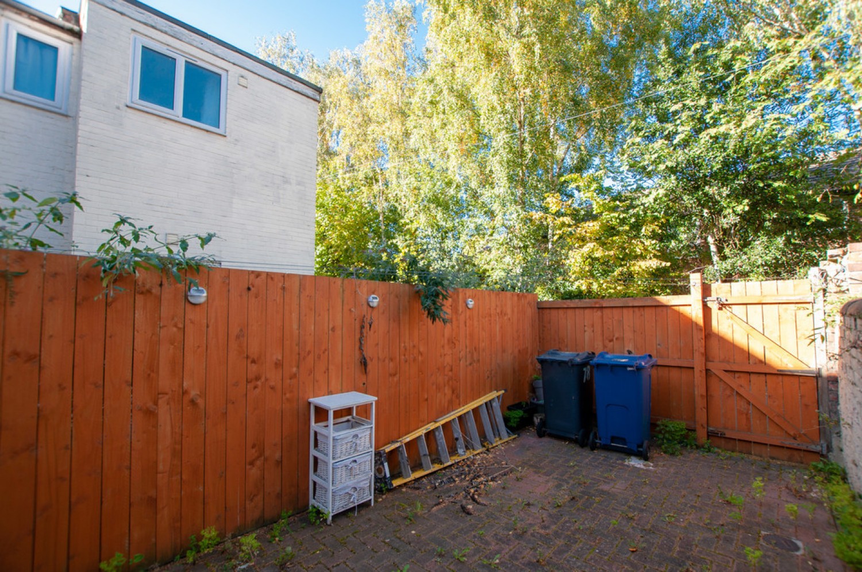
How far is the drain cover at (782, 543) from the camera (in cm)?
278.1
